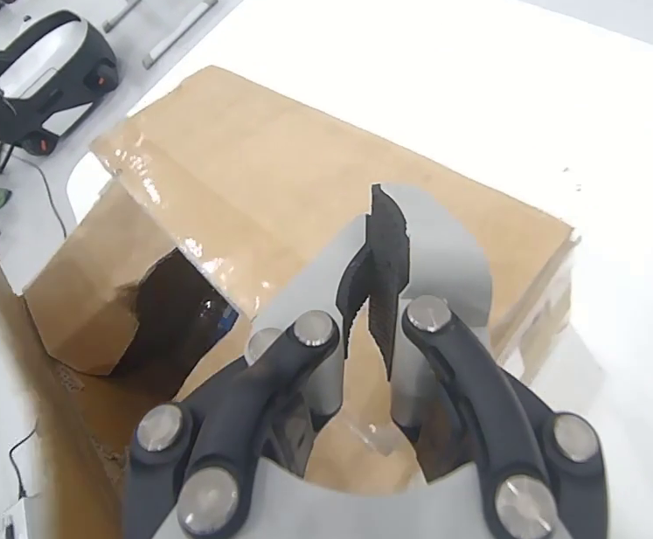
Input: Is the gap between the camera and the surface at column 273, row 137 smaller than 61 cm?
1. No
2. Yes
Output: 2
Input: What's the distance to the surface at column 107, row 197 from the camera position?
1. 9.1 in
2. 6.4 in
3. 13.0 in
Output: 3
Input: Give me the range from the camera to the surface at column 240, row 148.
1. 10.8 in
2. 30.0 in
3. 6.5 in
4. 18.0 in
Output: 1
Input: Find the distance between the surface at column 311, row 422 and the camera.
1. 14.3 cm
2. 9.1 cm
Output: 2
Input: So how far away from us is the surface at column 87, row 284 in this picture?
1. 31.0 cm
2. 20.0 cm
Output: 1
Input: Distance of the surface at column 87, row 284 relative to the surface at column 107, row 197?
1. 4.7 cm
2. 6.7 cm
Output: 2
